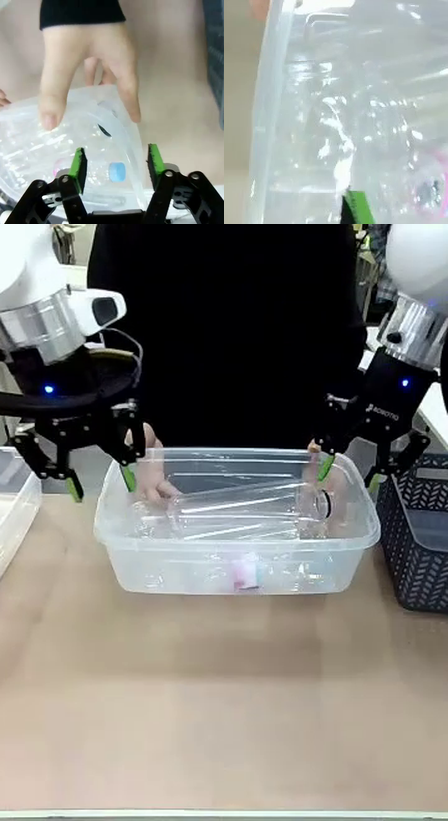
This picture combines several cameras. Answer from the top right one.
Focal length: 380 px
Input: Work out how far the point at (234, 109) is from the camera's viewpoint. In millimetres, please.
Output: 359 mm.
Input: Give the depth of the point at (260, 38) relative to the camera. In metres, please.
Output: 0.346 m.
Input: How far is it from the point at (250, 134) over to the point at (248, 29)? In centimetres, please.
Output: 10.6 cm.
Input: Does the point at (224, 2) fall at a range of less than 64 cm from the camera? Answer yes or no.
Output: Yes.
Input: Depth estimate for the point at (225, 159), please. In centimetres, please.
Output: 37.2 cm.
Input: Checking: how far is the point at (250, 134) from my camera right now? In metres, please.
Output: 0.374 m.
